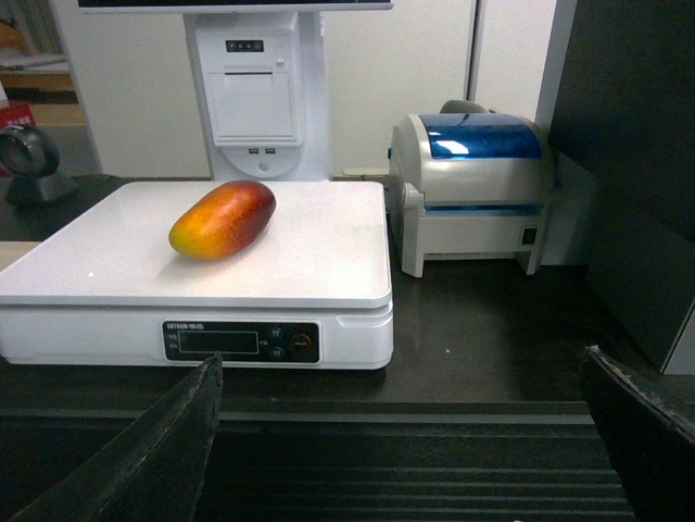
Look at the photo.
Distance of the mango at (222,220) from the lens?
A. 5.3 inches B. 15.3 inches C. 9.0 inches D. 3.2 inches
B
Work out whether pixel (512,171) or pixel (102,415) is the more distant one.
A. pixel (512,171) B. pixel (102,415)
A
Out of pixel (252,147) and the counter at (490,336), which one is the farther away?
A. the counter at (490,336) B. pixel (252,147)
B
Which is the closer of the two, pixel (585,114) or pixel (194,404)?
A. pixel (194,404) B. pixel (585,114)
A
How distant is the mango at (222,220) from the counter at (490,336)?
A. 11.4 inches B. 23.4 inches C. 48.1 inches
A
